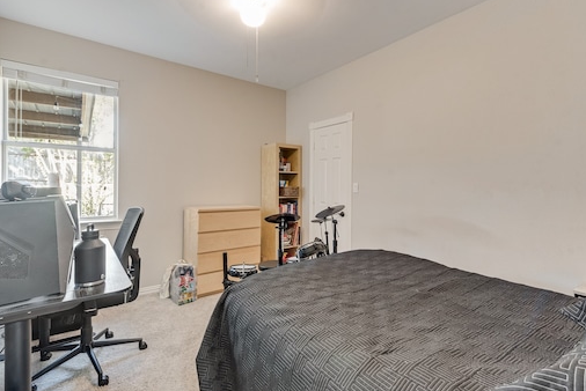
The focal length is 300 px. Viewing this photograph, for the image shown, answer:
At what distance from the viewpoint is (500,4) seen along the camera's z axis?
2.18m

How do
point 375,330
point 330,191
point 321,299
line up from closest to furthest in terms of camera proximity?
point 375,330
point 321,299
point 330,191

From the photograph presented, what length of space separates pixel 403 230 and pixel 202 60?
288cm

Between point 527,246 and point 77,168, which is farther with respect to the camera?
point 77,168

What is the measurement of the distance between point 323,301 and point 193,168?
282cm

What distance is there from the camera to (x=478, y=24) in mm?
2315

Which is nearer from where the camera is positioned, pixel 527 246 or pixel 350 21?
pixel 527 246

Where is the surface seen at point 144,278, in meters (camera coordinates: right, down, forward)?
(-1.65, 0.91, 3.33)

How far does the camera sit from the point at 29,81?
2739 millimetres

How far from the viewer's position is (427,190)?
8.83 feet

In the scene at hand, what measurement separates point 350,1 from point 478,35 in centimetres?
106

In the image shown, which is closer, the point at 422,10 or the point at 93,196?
the point at 422,10

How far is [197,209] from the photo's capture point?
3325 mm

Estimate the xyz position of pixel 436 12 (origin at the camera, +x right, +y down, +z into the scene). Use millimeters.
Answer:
(1191, -1529, 2420)

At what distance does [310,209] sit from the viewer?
4052 mm

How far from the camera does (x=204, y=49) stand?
3.08 metres

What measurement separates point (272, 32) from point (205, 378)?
2756mm

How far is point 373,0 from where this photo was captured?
228 centimetres

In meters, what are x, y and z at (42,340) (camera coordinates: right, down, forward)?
(-1.65, 0.96, 2.00)

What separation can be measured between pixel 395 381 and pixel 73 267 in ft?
4.47

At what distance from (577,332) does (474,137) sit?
170 cm

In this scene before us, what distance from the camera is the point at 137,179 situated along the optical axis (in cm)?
327

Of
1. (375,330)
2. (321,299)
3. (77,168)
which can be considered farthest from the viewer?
(77,168)
